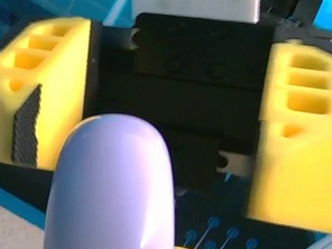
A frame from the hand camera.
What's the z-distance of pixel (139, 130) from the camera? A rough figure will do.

About 7 centimetres.

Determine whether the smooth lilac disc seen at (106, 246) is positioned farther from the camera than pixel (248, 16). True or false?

False

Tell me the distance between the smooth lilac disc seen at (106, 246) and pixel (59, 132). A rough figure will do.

My estimate is 8 centimetres.

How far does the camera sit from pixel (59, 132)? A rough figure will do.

Its depth is about 13 centimetres.

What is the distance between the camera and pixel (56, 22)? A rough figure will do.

Close to 15 centimetres.

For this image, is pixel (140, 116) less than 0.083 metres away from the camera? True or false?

False

